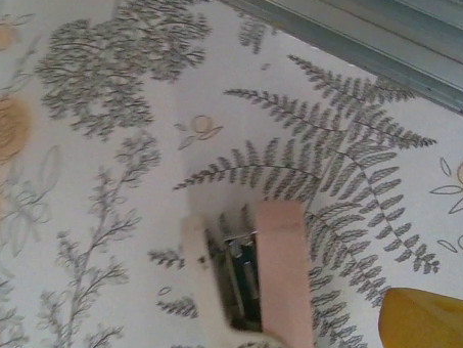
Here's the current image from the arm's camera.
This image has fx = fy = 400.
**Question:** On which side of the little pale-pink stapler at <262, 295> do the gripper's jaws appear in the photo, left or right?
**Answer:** left

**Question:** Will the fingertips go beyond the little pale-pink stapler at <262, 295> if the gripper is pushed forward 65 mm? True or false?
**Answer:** true

